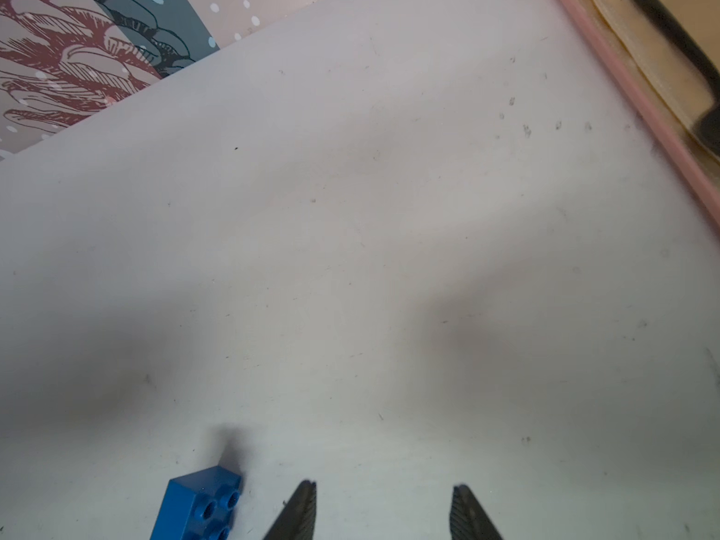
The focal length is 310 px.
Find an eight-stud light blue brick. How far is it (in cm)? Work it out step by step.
Position in the image: (200, 500)
Edge pixels: (164, 497), (233, 515)
Span in pixels = √((233 − 164)² + (515 − 497)²) = 71 px
Actual span ≈ 3.9 cm
Distance from the camera = focal length × actual span / span in pixels = 310 × 3.9 / 71 = 17.0 cm
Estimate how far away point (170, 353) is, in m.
0.230
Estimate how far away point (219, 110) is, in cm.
29.5
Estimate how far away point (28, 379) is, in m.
0.268
